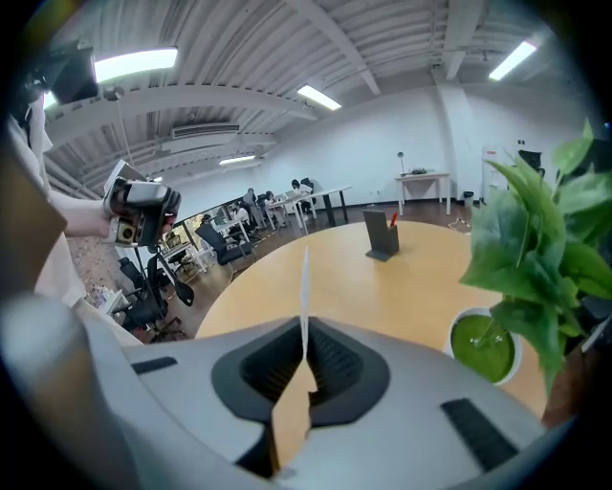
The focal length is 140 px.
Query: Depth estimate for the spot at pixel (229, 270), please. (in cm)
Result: It's 270.5 centimeters away.
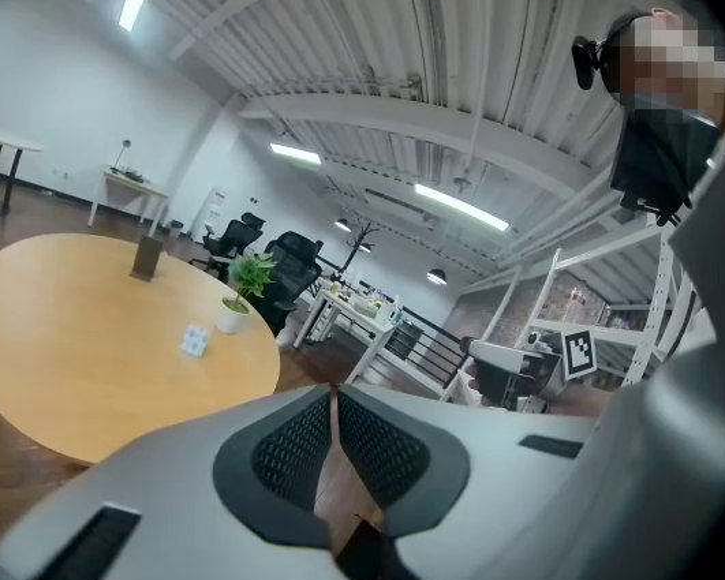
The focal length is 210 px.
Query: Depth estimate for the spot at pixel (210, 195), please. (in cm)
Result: It's 323.5 centimeters away.
